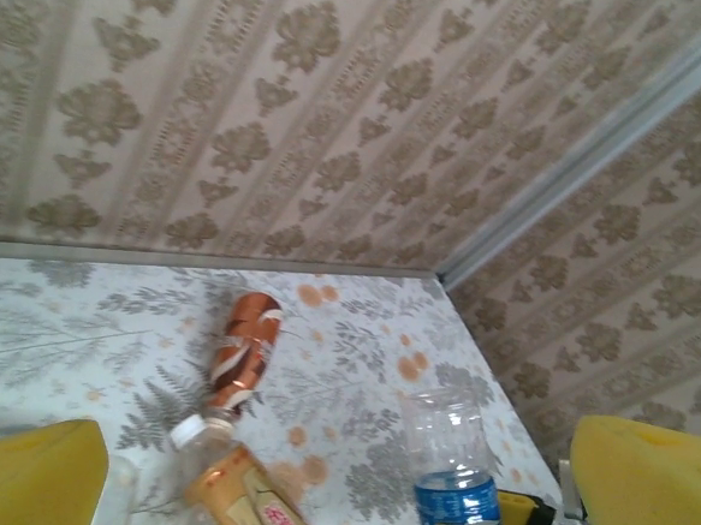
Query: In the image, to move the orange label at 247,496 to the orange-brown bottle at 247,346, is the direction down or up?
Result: Up.
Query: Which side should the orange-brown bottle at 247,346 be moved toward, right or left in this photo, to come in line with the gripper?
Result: Right.
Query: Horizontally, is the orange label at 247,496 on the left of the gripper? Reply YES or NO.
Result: YES.
